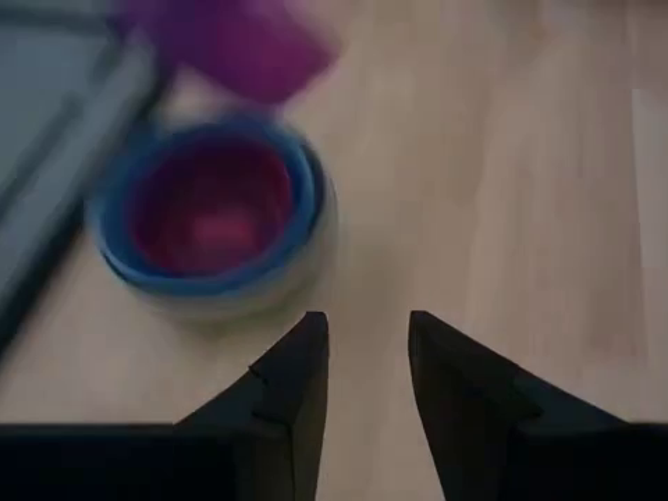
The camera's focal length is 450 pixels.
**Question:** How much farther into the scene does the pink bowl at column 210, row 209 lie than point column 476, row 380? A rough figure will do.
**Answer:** 0.28 m.

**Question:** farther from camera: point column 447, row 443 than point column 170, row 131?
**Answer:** No.

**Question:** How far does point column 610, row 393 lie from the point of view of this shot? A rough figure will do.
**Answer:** 0.31 m.

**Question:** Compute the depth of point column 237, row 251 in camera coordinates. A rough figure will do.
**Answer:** 0.33 m.

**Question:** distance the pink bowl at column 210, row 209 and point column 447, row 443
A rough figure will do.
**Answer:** 0.30 m.

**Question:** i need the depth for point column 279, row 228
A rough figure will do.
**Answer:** 0.32 m.

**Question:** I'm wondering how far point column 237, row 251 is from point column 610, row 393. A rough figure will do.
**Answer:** 0.28 m.

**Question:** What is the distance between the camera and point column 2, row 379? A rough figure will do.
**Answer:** 0.35 m.

